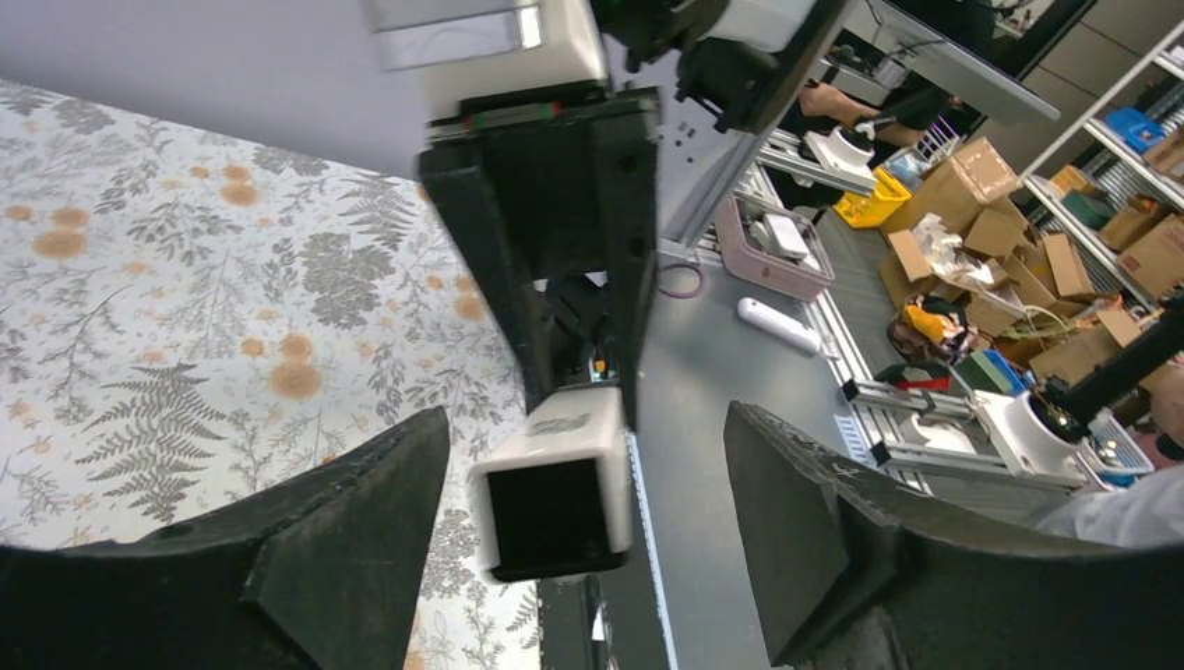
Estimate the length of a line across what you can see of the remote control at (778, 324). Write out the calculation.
True size ≈ 15.0 cm
Opposite edges: (738, 303), (821, 347)
Size in pixels = √((821 − 738)² + (347 − 303)²) = 94 px
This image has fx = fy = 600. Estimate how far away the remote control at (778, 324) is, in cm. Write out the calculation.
Distance = focal length × true size ÷ size in pixels = 600 × 15.0 ÷ 94 = 95.7 cm
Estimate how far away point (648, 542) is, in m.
0.615
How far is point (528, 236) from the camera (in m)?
0.242
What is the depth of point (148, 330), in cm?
56.0
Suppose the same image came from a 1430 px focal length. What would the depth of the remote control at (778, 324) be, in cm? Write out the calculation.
Distance = focal length × true size ÷ size in pixels = 1430 × 15.0 ÷ 94 = 228.2 cm
